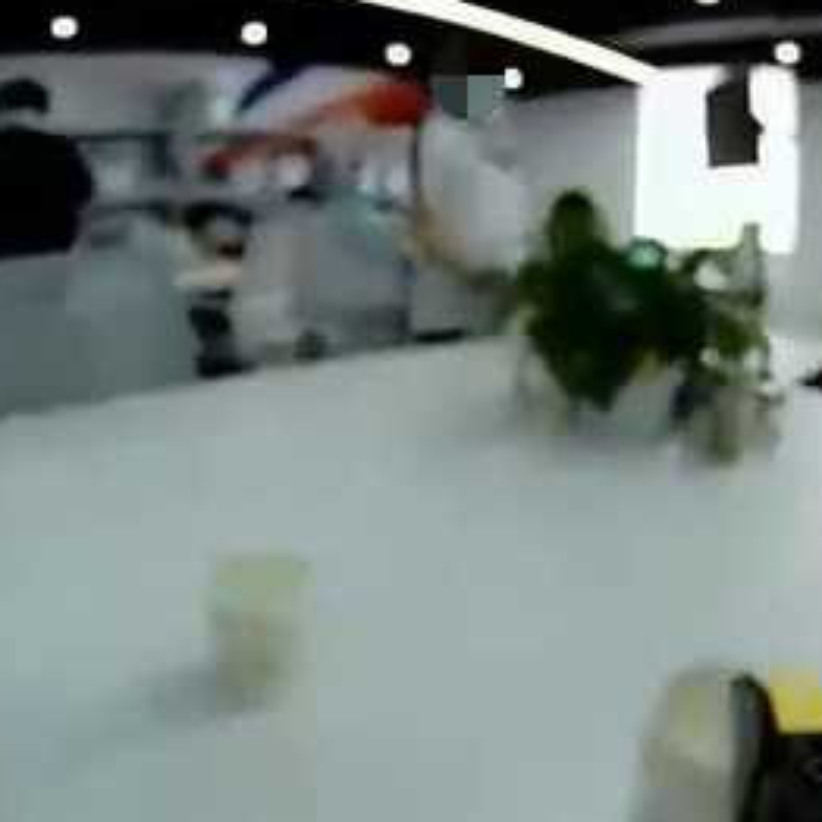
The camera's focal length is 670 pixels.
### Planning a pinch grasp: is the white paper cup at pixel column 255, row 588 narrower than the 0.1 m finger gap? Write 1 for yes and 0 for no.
1

